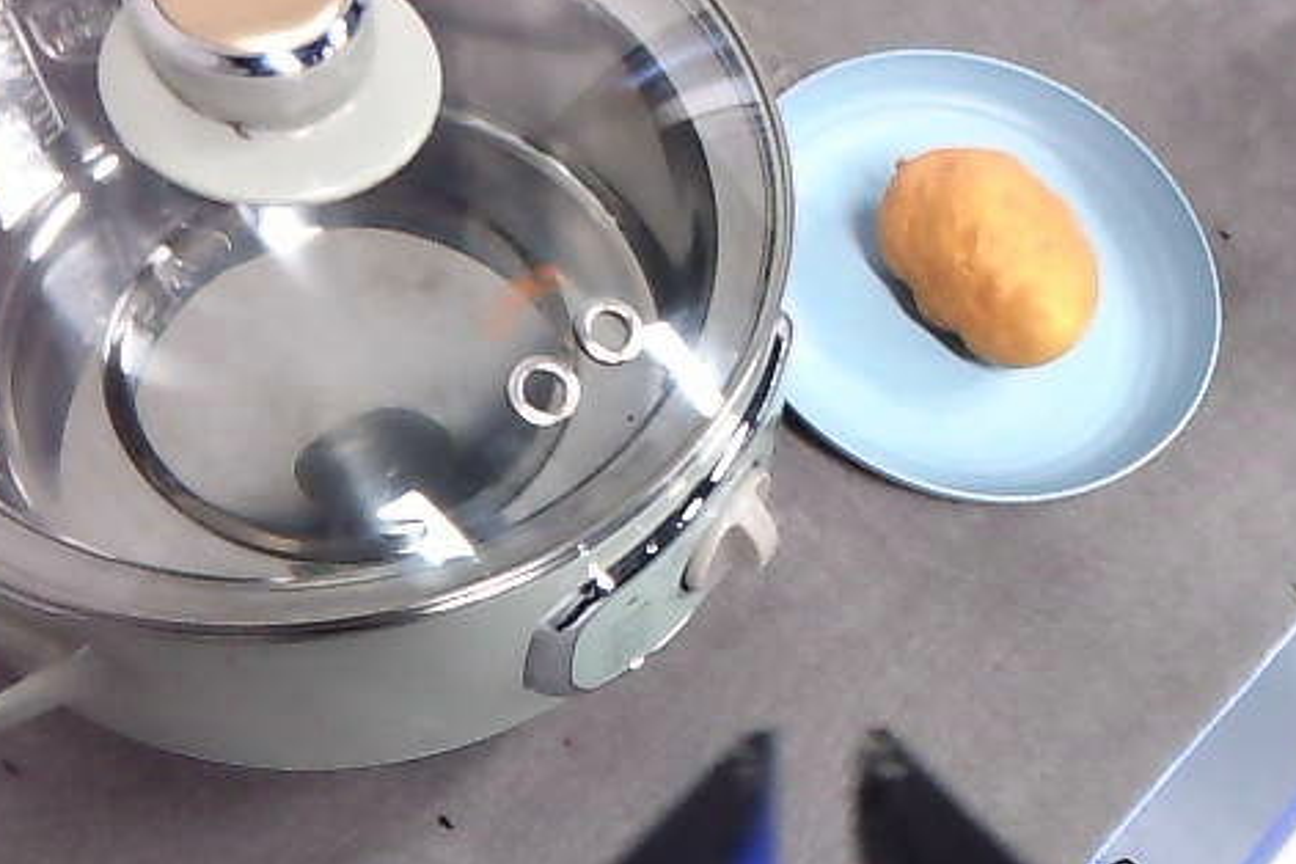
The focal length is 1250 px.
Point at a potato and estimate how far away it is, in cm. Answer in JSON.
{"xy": [997, 262], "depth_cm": 43.9}
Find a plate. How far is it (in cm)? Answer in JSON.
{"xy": [942, 422], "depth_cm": 46.5}
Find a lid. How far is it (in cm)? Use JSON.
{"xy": [317, 268], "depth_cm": 37.6}
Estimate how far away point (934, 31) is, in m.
0.547
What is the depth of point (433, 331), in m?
0.378
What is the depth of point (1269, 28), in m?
0.589
